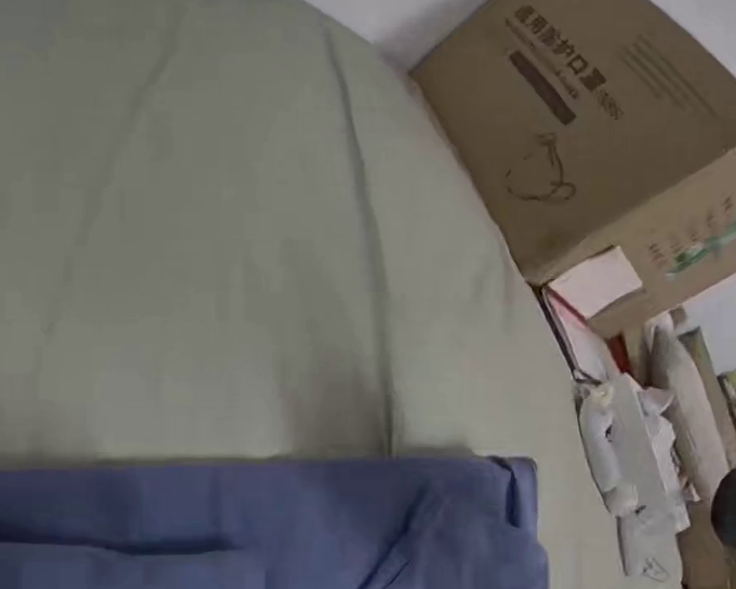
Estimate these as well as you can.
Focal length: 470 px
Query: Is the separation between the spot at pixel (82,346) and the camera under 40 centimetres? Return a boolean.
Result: True
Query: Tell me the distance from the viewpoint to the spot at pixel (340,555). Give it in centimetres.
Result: 19.7 centimetres
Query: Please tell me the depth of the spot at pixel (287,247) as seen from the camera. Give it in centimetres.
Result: 32.0 centimetres
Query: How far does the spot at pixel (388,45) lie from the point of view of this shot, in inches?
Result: 39.1 inches
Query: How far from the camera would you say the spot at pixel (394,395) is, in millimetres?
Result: 316 millimetres
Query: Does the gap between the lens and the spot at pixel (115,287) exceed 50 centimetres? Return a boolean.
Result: False
